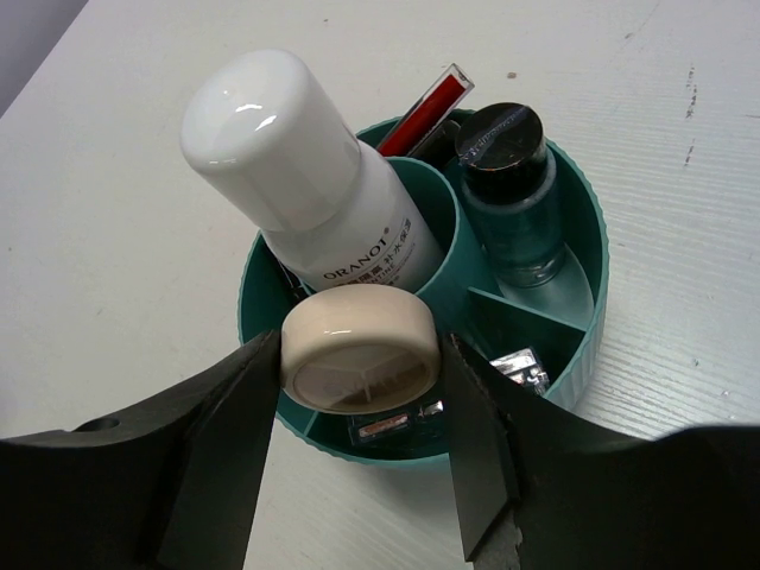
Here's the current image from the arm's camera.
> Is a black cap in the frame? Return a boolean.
true
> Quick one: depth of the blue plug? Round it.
not in view
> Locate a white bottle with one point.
x=303, y=178
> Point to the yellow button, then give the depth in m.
not found
